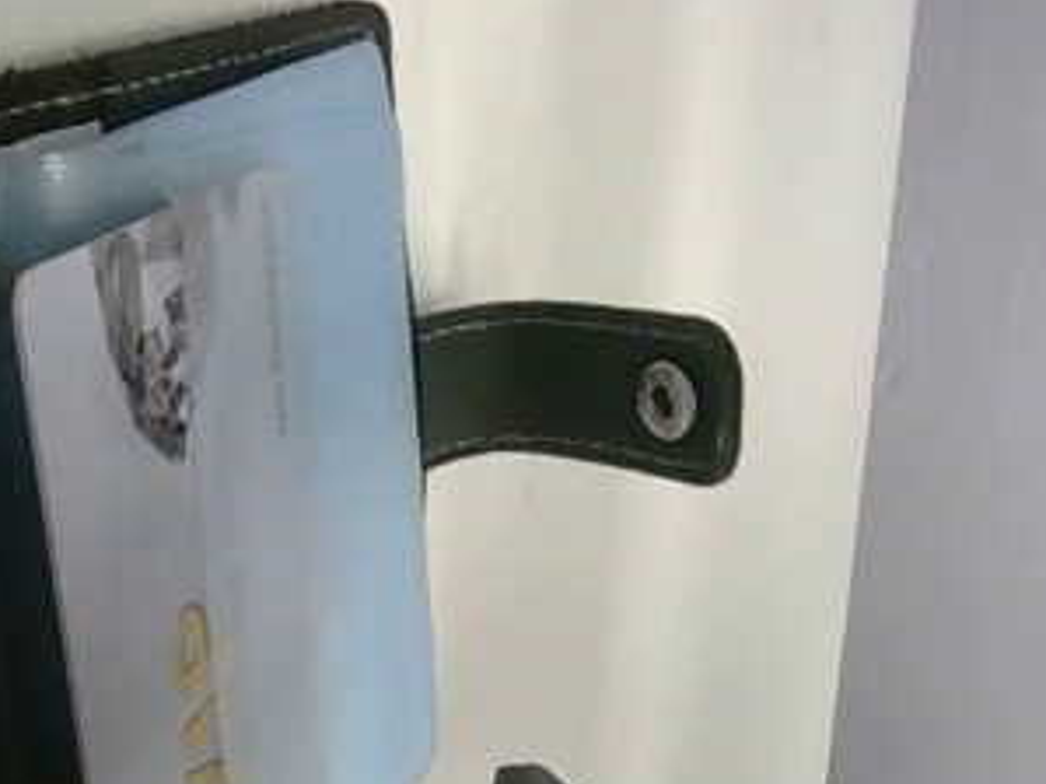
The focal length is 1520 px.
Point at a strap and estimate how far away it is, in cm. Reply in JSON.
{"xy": [571, 379], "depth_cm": 19.1}
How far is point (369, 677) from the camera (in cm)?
19.1
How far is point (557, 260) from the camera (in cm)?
24.4
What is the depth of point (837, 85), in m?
0.40
